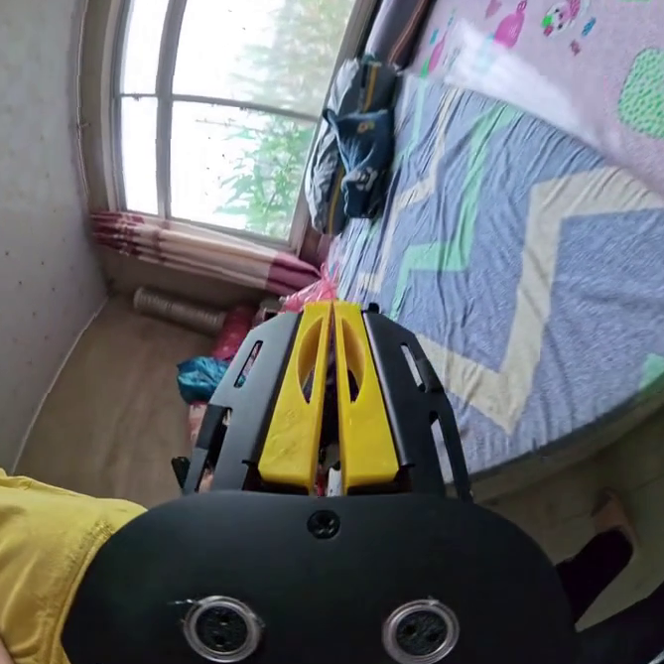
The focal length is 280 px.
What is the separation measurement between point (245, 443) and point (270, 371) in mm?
25

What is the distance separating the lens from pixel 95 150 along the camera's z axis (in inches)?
58.11

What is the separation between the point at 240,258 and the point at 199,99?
1.277 meters

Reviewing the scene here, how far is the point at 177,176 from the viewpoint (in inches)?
75.18

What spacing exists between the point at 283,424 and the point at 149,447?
85.00 inches

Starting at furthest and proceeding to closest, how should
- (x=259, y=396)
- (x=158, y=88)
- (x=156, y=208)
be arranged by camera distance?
(x=156, y=208) > (x=158, y=88) > (x=259, y=396)

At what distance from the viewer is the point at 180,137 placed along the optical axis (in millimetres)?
1657

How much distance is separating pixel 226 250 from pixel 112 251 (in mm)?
1351

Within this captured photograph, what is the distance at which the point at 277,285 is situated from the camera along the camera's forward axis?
6.778 feet

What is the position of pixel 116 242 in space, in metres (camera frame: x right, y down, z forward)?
(-1.994, -0.790, 2.043)

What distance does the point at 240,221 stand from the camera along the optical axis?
223.3 cm

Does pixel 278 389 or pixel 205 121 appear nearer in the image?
pixel 278 389

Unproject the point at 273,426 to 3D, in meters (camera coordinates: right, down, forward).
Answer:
(-0.015, 0.025, 0.072)

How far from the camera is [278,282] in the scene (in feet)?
6.743

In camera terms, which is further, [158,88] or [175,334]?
[175,334]

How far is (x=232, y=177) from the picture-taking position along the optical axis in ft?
6.405

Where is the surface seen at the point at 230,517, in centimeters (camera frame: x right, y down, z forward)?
(-1.9, 3.7, 4.7)

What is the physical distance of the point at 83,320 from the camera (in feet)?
6.761

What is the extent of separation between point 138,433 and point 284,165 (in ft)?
7.419

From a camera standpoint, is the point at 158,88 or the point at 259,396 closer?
the point at 259,396

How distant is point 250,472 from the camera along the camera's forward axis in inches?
2.46

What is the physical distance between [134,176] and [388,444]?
2819mm

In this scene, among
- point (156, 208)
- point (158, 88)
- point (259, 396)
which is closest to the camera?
point (259, 396)
